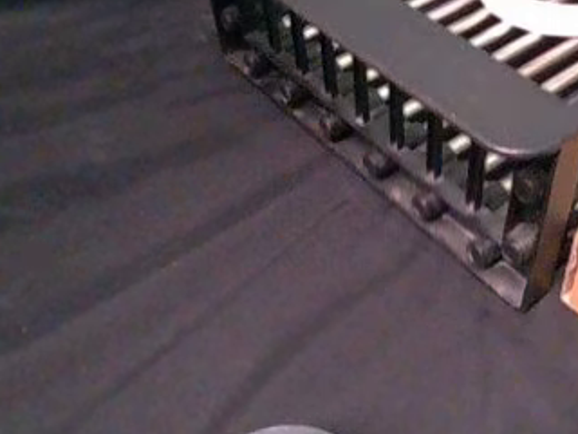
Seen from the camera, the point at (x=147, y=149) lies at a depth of 0.352 meters.
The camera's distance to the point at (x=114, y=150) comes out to 0.354 meters.
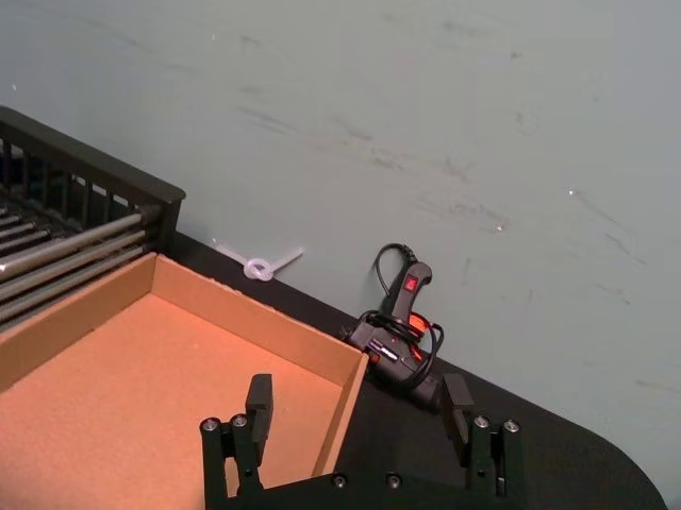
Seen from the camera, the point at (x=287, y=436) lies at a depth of 0.288 meters.
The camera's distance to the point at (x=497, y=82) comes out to 0.326 meters.
